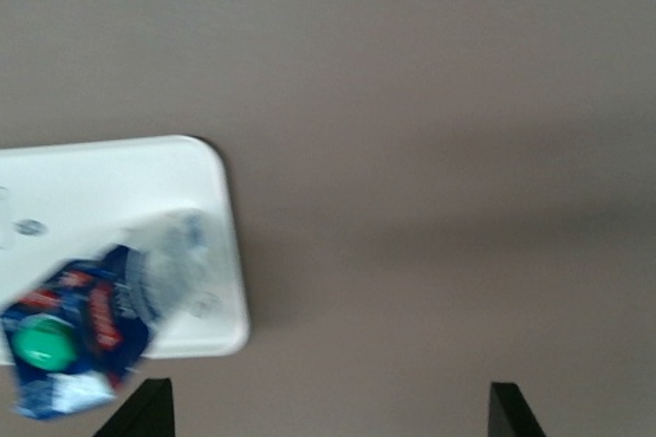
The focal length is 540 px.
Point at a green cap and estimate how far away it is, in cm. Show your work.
Position in the image: (43, 344)
Edges: (13, 344), (74, 344)
Size in pixels = 74 - 13 = 61 px
True size ≈ 3.8 cm
Depth = focal length * true size / size in pixels = 540 * 3.8 / 61 = 33.6 cm
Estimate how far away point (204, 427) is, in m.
0.575
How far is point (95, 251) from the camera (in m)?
0.526
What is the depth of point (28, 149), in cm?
49.9
